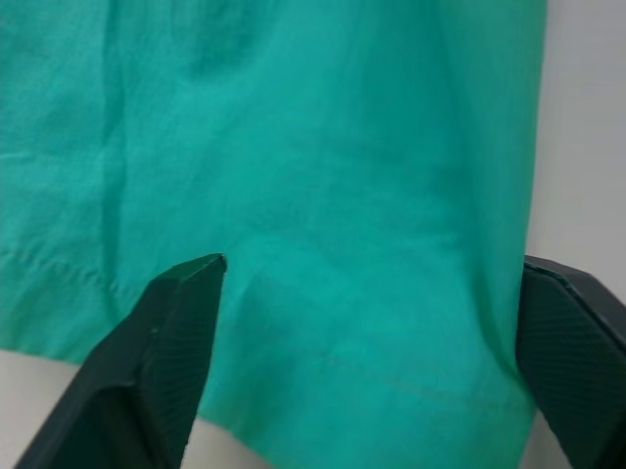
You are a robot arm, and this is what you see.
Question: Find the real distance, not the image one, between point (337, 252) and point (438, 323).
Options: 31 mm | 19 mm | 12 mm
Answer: 31 mm

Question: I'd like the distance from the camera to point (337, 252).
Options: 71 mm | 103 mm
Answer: 103 mm

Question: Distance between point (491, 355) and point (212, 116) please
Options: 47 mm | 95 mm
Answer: 95 mm

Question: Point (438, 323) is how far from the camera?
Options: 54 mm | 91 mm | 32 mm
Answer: 91 mm

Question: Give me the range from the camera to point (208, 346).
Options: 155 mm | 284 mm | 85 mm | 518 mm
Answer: 85 mm

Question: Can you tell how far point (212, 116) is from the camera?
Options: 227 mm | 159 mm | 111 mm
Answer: 111 mm

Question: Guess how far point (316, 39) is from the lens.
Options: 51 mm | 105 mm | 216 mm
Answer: 105 mm

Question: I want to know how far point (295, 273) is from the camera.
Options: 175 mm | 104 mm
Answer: 104 mm

